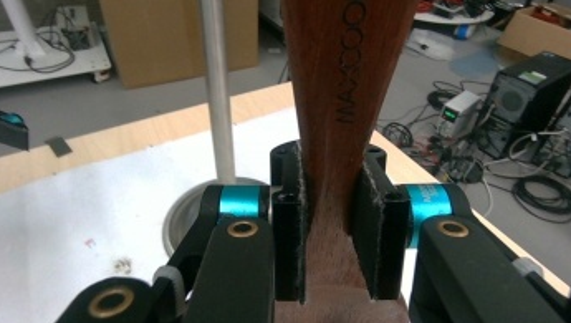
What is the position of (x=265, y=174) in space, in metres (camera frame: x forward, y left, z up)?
(0.475, 0.026, -0.017)

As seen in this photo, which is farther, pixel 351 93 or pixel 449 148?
pixel 449 148

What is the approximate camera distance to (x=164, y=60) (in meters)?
1.81

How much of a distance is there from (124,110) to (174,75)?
34.1cm

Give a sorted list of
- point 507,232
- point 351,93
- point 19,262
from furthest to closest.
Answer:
point 507,232
point 19,262
point 351,93

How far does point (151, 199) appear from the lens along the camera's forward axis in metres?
0.43

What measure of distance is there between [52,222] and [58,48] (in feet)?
6.18

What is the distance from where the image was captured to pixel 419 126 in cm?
170.4

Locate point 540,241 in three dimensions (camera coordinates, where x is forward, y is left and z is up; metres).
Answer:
(1.230, -0.881, -0.275)

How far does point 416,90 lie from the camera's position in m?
1.97

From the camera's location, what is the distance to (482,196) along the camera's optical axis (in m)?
1.38

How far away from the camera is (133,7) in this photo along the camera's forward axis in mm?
1594

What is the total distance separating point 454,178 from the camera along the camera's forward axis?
1.43 metres

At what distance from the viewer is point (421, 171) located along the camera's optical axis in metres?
0.51

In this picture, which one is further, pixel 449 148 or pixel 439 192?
pixel 449 148

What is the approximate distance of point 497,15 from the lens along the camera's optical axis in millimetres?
2654

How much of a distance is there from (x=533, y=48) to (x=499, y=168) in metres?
1.09

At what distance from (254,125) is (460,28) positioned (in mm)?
2507

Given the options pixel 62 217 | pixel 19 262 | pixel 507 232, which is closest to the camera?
pixel 19 262

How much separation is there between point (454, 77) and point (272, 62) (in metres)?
1.08

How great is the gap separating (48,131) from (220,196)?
5.787 feet

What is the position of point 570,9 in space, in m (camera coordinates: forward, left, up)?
(2.333, -1.877, 1.005)

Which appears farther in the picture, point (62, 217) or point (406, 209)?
point (62, 217)
